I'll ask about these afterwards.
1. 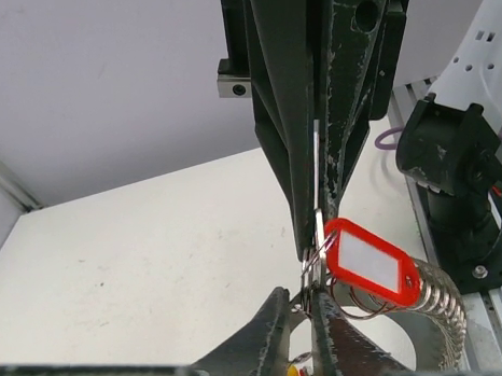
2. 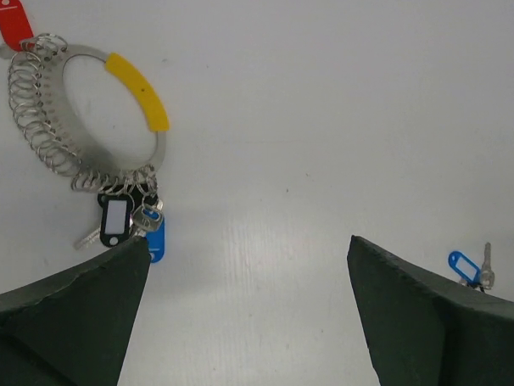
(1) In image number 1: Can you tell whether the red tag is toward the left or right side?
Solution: right
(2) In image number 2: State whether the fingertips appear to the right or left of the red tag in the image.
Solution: right
